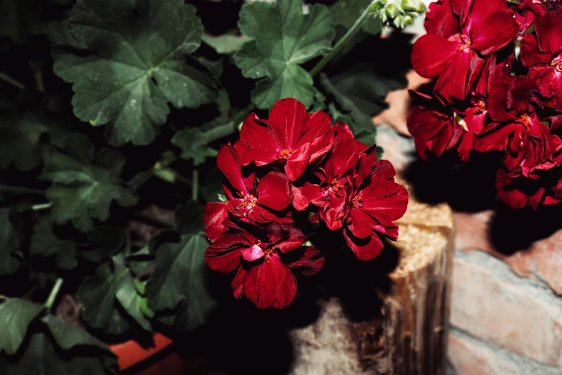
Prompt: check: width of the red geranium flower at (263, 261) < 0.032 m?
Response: nope

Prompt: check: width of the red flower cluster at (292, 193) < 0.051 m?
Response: nope

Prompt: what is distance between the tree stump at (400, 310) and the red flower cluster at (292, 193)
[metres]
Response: Looks like 0.137 m.

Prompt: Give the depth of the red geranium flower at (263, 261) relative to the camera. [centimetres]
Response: Approximately 29.8 cm.

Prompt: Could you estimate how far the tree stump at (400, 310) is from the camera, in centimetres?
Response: About 39.1 cm.

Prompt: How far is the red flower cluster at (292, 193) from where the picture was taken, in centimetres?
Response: 28.7 cm from the camera.

